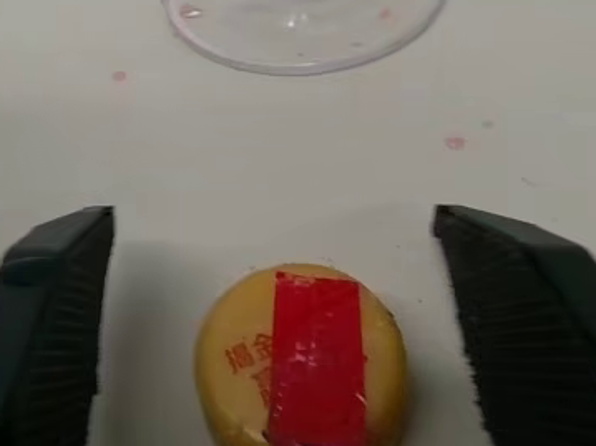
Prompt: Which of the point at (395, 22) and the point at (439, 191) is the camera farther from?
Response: The point at (395, 22)

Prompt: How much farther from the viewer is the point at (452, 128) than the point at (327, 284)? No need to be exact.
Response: 5 cm

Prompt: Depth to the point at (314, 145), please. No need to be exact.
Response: 15 cm

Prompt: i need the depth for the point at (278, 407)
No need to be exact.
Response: 9 cm

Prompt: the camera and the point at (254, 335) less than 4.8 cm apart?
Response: No

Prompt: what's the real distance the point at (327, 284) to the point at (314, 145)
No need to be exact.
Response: 5 cm

